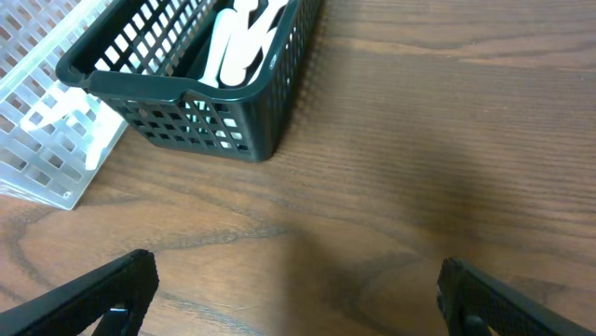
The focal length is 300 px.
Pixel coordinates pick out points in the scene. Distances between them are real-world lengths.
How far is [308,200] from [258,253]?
48mm

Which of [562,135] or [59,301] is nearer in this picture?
[59,301]

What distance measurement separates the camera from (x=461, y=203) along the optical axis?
0.20m

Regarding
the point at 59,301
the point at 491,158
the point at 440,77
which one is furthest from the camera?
the point at 440,77

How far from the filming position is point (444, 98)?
0.798 ft

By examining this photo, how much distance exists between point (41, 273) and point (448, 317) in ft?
0.79

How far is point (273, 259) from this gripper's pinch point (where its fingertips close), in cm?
9.8

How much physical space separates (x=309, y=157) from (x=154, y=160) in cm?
12.3

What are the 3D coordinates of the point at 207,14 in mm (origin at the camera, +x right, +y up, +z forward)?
(-91, 157, 309)

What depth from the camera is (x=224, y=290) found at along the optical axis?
0.18 m

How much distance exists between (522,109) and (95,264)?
32.8cm

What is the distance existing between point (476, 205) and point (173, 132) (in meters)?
0.20

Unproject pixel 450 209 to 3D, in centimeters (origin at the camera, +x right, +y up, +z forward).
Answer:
(10.0, -2.8, 19.5)

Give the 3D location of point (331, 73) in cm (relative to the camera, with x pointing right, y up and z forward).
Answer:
(3.3, 8.3, 26.9)

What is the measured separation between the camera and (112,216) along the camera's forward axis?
215 millimetres

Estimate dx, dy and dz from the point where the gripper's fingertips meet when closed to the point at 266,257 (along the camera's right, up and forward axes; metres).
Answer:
(-0.018, -0.022, 0.095)

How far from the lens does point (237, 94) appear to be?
147 mm

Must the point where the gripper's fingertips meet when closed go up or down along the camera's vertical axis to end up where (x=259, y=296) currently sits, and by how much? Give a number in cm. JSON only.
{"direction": "down", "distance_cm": 4.2}

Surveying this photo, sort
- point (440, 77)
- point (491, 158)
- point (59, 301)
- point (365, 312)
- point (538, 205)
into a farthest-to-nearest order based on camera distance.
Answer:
1. point (440, 77)
2. point (491, 158)
3. point (538, 205)
4. point (365, 312)
5. point (59, 301)

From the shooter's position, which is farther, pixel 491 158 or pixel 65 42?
pixel 491 158

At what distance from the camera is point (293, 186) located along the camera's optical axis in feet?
0.70

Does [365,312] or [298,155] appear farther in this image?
[298,155]

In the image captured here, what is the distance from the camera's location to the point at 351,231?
19.3 centimetres

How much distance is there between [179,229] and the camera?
0.673 ft

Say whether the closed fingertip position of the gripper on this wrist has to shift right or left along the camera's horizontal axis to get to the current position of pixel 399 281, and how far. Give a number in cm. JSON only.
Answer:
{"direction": "right", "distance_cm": 6.1}

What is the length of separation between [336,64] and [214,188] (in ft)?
0.51

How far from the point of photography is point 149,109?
18.1 cm
